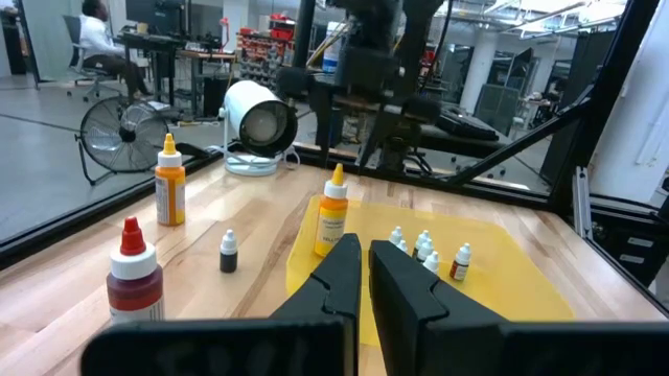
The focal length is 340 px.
Prompt: Seen from the wrist camera, is moving the white cap seen at (228, 243) toward the bigger yellow bottle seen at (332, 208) a move to the right or to the left?
Response: right

Prompt: After the gripper moves 12 centimeters in its pointing direction, are the fingertips beyond the point level with the bigger yellow bottle?
Response: no

